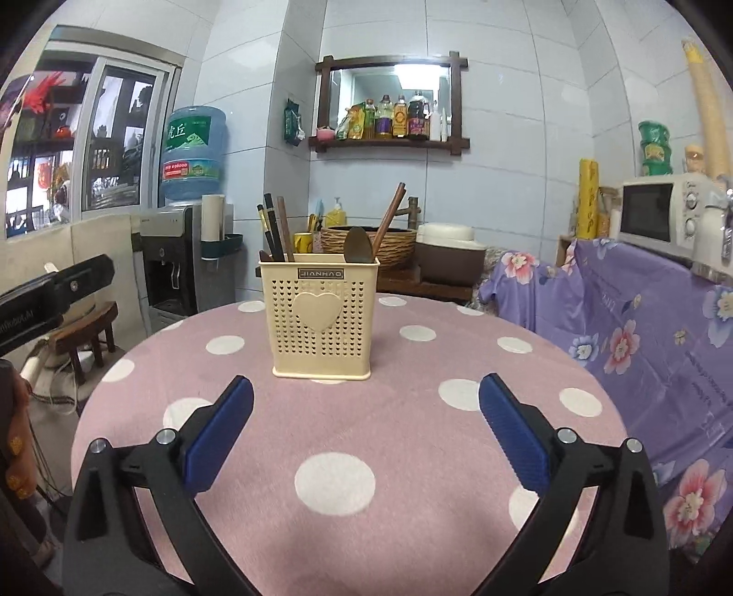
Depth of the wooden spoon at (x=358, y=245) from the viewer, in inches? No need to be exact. 13 in
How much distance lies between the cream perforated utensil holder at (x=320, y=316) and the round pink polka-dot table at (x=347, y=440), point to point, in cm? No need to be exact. 15 cm
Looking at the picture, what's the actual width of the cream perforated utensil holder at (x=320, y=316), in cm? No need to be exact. 13 cm
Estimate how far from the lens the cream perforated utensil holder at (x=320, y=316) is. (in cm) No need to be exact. 33 cm
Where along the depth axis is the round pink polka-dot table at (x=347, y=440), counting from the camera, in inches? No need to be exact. 10 in
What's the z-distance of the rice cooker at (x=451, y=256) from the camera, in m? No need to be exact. 0.81 m
